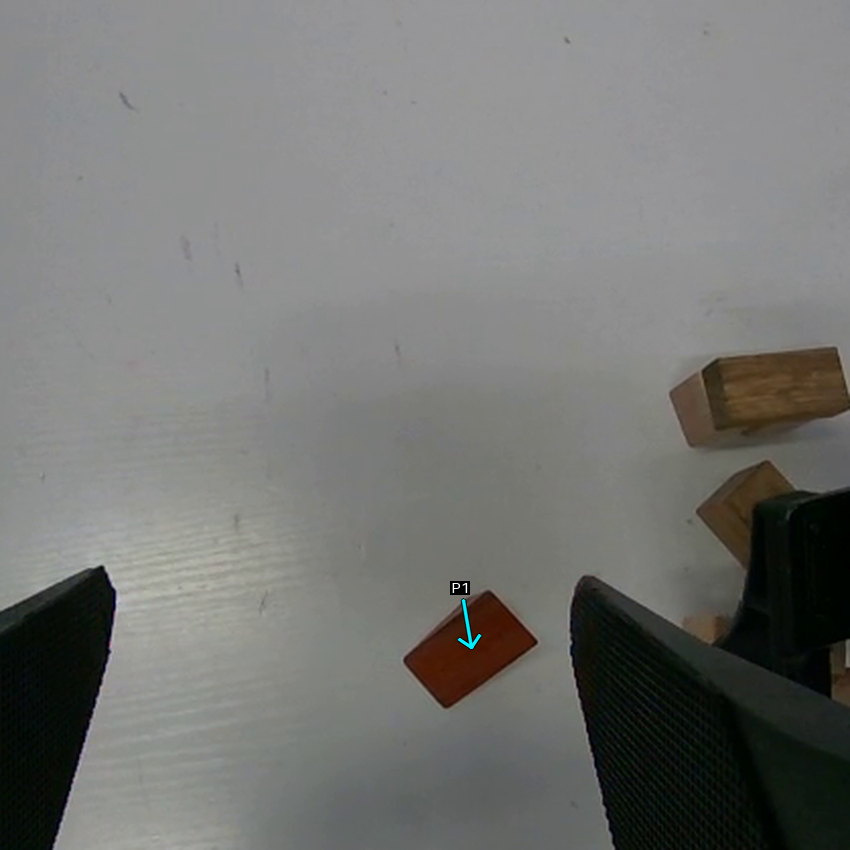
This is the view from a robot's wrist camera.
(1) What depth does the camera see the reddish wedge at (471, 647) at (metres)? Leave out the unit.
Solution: 0.338
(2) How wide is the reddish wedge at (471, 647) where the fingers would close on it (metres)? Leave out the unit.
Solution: 0.031
